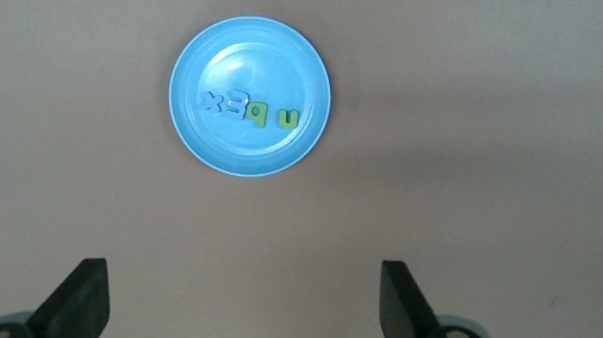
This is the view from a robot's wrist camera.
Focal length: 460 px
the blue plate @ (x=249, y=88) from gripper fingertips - 44 cm
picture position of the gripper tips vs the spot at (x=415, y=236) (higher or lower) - lower
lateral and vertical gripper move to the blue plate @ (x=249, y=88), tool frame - left: 2 cm, up: 5 cm
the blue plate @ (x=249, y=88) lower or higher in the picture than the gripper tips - higher
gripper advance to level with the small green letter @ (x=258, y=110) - 43 cm
